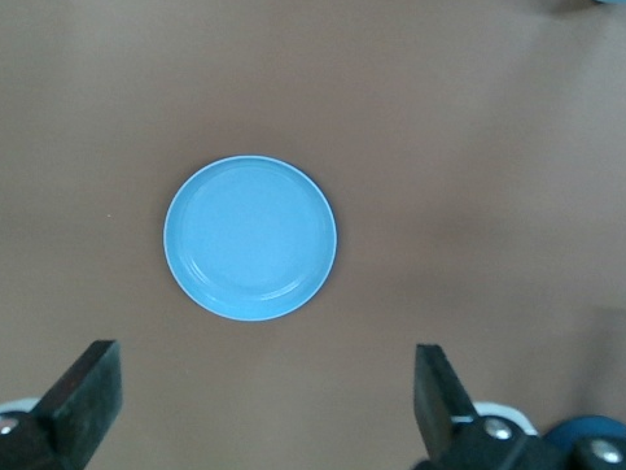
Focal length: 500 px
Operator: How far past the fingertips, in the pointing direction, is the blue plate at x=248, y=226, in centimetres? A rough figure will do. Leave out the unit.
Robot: 43
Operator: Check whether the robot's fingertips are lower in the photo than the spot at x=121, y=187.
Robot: yes
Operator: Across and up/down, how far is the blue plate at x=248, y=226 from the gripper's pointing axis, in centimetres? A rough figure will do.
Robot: left 5 and down 5
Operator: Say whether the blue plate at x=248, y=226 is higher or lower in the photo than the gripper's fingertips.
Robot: higher
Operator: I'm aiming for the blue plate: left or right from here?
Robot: left
